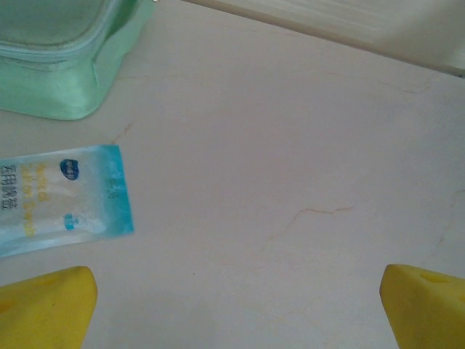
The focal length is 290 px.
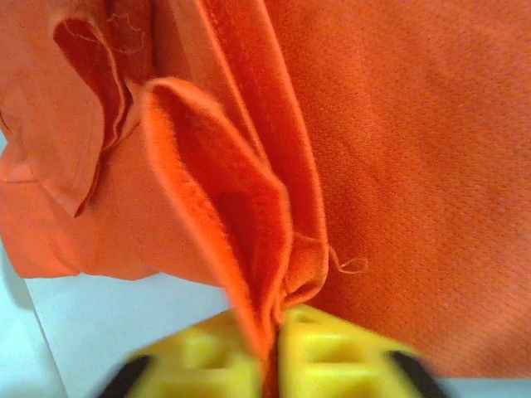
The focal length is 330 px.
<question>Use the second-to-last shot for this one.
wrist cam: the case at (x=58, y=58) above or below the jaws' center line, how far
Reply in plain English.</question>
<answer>Nudge it 5.7 cm up.</answer>
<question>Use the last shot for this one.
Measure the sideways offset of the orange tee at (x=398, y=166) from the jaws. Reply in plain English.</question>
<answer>Roughly 4.3 cm to the right.</answer>
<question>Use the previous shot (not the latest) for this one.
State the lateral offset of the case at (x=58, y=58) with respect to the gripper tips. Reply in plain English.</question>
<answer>My estimate is 14.1 cm to the left.</answer>
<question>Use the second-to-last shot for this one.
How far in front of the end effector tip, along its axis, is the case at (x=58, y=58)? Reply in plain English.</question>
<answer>Approx. 17.2 cm.</answer>
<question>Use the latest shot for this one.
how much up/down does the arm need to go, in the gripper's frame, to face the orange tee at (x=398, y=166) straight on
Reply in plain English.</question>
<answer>Nudge it 3.4 cm up.</answer>
